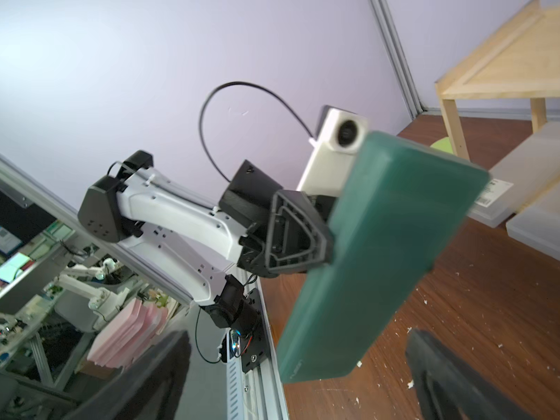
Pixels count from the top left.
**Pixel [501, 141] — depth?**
48.6 cm.

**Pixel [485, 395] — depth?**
6.0 cm.

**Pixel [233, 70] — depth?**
63.5 cm.

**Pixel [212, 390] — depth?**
54.3 cm.

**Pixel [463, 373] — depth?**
6.7 cm.

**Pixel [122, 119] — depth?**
60.6 cm.

